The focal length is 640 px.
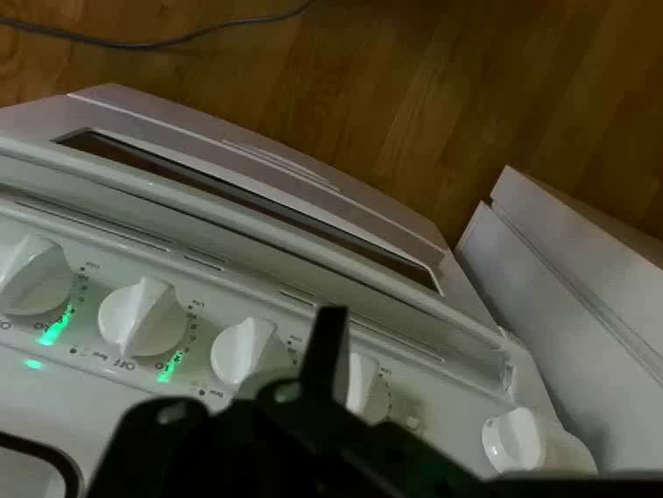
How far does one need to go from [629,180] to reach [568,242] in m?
0.562

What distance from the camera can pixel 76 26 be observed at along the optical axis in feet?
3.918

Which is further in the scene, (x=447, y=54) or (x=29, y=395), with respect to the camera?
(x=447, y=54)

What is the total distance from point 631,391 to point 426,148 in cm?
74.9

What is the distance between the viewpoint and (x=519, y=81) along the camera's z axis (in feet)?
4.052

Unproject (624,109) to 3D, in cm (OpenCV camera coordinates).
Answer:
(59.3, -28.4, 125.7)

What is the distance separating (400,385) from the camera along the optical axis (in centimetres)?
46.0

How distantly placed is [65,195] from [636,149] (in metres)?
1.137

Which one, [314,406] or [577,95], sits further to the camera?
[577,95]

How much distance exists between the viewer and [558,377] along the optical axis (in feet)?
2.454

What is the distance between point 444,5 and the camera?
46.85 inches

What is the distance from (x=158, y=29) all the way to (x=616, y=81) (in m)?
0.876

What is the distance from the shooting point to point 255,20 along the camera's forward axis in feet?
3.908

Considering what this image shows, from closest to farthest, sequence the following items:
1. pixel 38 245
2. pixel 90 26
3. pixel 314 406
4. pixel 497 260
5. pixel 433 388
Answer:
pixel 314 406
pixel 38 245
pixel 433 388
pixel 497 260
pixel 90 26

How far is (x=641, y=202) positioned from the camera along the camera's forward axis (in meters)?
1.317

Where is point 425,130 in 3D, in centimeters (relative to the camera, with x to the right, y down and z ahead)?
(18.6, -23.4, 125.7)

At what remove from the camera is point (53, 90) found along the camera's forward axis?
48.34 inches

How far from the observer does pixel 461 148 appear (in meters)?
1.271

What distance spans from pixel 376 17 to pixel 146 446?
118.9 cm

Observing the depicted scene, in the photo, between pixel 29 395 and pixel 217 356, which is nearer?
pixel 29 395

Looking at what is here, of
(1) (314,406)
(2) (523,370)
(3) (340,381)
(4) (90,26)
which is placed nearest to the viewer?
(1) (314,406)

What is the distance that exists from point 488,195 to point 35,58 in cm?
87.9

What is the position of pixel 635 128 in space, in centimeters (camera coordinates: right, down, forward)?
(62.3, -24.8, 126.9)
